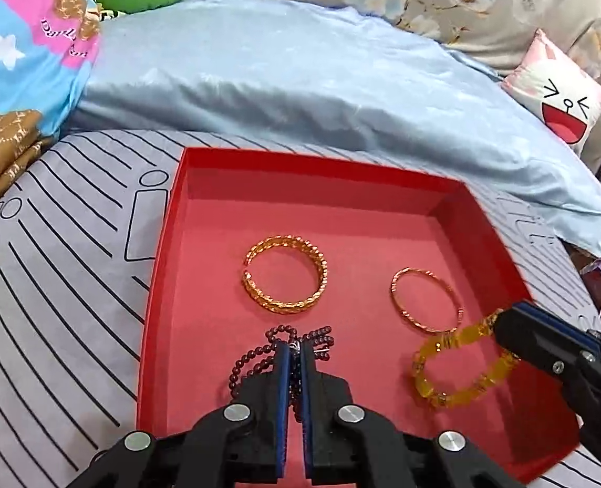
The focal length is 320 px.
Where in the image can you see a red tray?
(168, 239)

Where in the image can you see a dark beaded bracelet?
(278, 334)

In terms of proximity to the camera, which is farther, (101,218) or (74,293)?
(101,218)

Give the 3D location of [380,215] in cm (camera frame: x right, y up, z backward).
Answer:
(7.0, 2.6, -27.7)

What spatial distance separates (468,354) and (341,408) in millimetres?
169

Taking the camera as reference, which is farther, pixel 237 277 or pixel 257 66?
pixel 257 66

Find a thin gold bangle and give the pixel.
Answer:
(424, 299)

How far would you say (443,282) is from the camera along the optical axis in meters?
0.24

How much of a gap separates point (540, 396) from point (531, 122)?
2.928 feet

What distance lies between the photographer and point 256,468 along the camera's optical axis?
62 mm

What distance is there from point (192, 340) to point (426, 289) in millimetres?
170

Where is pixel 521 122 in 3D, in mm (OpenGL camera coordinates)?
(551, 313, -630)

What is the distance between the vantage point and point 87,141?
275 millimetres

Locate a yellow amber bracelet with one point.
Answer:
(456, 376)

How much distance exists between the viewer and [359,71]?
47.1 cm

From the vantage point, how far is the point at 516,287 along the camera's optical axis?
0.20 metres

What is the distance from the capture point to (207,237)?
0.22 m

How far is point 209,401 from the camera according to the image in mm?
149

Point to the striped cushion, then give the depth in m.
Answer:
(31,344), 0.140 m

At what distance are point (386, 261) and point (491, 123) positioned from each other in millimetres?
461

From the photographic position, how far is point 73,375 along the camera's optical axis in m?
0.14

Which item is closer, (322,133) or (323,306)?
(323,306)

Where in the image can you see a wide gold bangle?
(283, 280)
